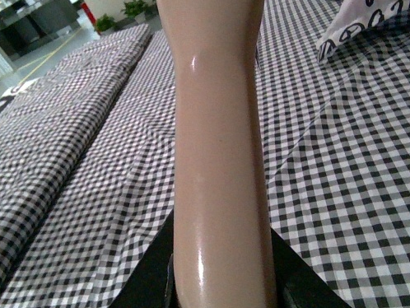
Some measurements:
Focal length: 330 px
> Which one is farther, camera-wise: the surface at 70,59 or the surface at 356,124?
surface at 70,59
> Need depth of the beige brush handle at 218,112 from the camera. Use centimeters. Digits only.
8.4
> Can you estimate how far the beige brush handle at 218,112 is from the surface at 254,283? Use centimeters. Digits only.
4.1
> What depth would a depth sensor at the camera report for the surface at 210,288? Use centimeters. Digits only.
6.8
> Is the surface at 236,232 out past 20 cm from the camera? (yes/no)
No
> Give the depth of the surface at 254,283 relative to the camera. Use centimeters. Digits only.
6.9
> Can you estimate how far the surface at 356,124 is from the surface at 210,288? Use centimeters. Digits only.
52.9
